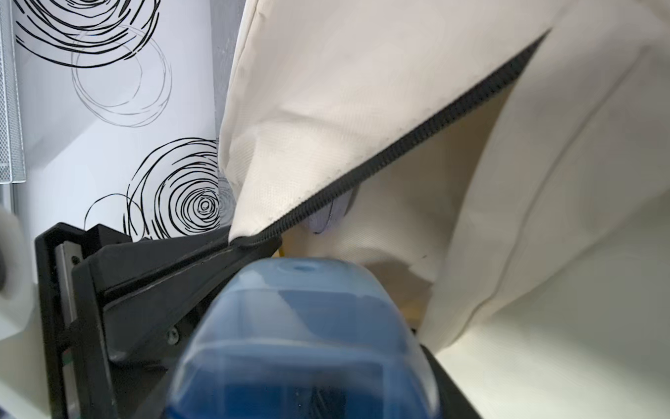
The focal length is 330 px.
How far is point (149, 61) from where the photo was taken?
66.3cm

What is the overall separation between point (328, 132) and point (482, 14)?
0.160ft

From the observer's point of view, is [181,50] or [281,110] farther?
[181,50]

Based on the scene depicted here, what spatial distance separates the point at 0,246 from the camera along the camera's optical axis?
0.10 meters

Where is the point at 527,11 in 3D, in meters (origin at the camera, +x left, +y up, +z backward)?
(-0.042, 0.041, -0.075)

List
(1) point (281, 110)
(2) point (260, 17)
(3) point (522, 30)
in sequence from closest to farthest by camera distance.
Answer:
1. (3) point (522, 30)
2. (1) point (281, 110)
3. (2) point (260, 17)

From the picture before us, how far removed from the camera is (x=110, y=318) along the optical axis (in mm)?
126

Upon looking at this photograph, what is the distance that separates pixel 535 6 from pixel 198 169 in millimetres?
759

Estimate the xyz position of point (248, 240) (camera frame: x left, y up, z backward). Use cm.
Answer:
(3.6, -1.1, -13.3)

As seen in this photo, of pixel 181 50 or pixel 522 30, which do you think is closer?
pixel 522 30

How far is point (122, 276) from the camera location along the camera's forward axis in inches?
5.23

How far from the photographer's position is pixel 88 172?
2.051 ft

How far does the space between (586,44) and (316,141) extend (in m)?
0.07

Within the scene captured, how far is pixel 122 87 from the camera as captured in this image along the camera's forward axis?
2.104 feet

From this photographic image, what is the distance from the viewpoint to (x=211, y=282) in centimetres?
13.9

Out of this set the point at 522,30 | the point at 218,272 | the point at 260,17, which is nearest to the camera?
the point at 522,30

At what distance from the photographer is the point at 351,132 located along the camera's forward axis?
99 mm

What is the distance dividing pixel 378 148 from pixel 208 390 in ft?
0.23

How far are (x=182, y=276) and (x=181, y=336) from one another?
0.111 ft

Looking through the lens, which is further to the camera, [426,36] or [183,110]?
[183,110]

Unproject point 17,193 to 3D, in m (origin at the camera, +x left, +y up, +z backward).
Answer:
(0.603, 0.027, -0.566)

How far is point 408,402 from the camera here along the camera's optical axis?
6.7 cm

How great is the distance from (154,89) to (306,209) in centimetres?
72.5
